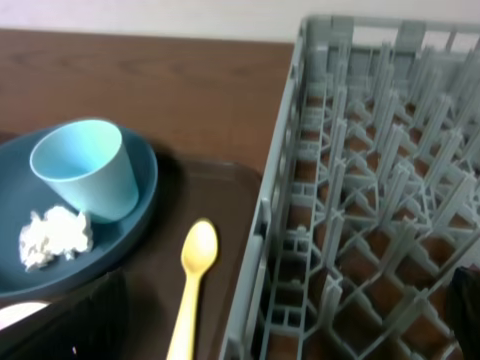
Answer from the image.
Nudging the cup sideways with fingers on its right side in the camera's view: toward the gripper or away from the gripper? Away from the gripper
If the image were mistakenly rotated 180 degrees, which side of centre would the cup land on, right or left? Right
